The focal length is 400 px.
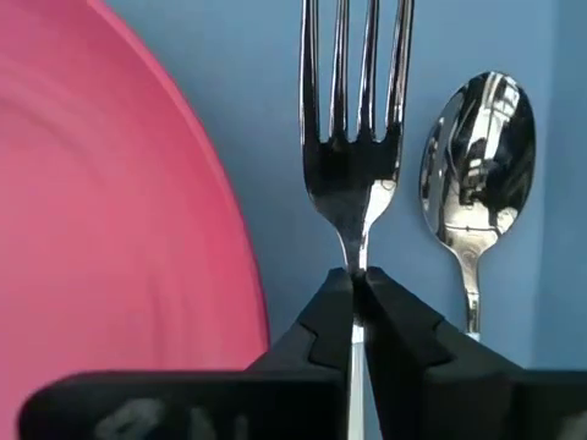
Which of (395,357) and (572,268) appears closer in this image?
(395,357)

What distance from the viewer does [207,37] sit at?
0.441ft

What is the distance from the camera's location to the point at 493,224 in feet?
0.38

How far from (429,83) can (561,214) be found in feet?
0.20

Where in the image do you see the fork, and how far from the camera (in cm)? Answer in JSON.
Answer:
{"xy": [351, 169], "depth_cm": 10.5}

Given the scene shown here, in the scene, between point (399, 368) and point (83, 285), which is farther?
point (83, 285)

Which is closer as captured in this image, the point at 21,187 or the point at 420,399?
the point at 420,399

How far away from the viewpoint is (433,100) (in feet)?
0.41

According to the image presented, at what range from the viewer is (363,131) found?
0.10 meters

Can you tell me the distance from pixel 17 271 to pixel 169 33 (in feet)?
0.30

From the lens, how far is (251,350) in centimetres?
11.1

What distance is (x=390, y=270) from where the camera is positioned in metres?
0.13

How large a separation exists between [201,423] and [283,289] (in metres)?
0.10

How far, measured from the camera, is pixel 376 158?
0.341 feet

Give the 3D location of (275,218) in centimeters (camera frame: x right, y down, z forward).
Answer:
(-0.6, -0.1, 13.3)

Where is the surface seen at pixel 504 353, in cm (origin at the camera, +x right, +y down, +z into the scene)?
(7.0, 4.4, 12.5)

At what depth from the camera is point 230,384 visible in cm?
3.3
